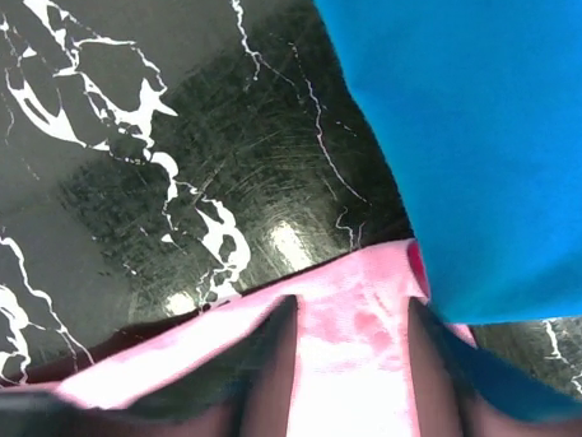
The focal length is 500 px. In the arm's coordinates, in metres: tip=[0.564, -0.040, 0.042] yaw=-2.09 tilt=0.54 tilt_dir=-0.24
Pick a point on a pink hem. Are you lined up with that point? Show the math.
Pink hem: at (199, 338)
Going straight down, the gripper lands at: (362, 275)
Offset right in the picture ~ -0.065 m
Offset up in the picture ~ -0.030 m
Picture right, in the arm's axes = (cos(yaw), sin(yaw)) = (cos(-2.09), sin(-2.09)) = (-0.496, -0.868)
Picture up, in the arm's axes = (-sin(yaw), cos(yaw)) = (0.868, -0.496)
Move = offset right * picture right + offset up * picture up = -0.065 * (-0.496, -0.868) + (-0.030) * (0.868, -0.496) = (0.006, 0.071) m
New position = tip + move = (0.564, -0.040) + (0.006, 0.071) = (0.570, 0.031) m
Length of the move = sqrt(0.006**2 + 0.071**2) = 0.071 m
Lined up (within 0.02 m)? 0.071 >= 0.02, so no
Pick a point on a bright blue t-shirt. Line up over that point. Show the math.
Bright blue t-shirt: at (555, 108)
Going straight down, the gripper lands at: (362, 275)
Offset right in the picture ~ 0.050 m
Offset up in the picture ~ 0.058 m
Picture right, in the arm's axes = (cos(yaw), sin(yaw)) = (cos(-2.09), sin(-2.09)) = (-0.496, -0.868)
Picture up, in the arm's axes = (-sin(yaw), cos(yaw)) = (0.868, -0.496)
Move = offset right * picture right + offset up * picture up = 0.050 * (-0.496, -0.868) + 0.058 * (0.868, -0.496) = (0.026, -0.072) m
New position = tip + move = (0.564, -0.040) + (0.026, -0.072) = (0.590, -0.112) m
Length of the move = sqrt(0.026**2 + (-0.072)**2) = 0.077 m
Already lined up (within 0.02 m)? 0.077 >= 0.02, so no
